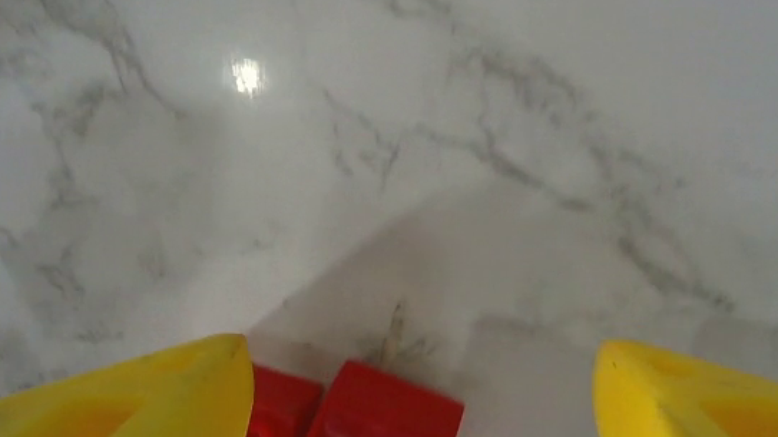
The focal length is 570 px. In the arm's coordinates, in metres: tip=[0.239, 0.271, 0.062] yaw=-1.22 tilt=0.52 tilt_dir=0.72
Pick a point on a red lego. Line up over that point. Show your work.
Red lego: at (383, 431)
Spot straight below the gripper: (464, 302)
Offset right in the image: about -0.016 m
Offset up in the image: about -0.026 m
Image right, in the arm's axes = (cos(yaw), sin(yaw)) = (cos(-1.22), sin(-1.22)) = (0.344, -0.939)
Image up, in the arm's axes = (-sin(yaw), cos(yaw)) = (0.939, 0.344)
Move = offset right * image right + offset up * image up = -0.016 * (0.344, -0.939) + (-0.026) * (0.939, 0.344) = (-0.030, 0.006) m
Target = tip + move = (0.239, 0.271) + (-0.030, 0.006) = (0.209, 0.277) m
Length of the move = sqrt((-0.030)^2 + 0.006^2) = 0.031 m
Lined up before the move (within 0.02 m)? 0.031 >= 0.02, so no
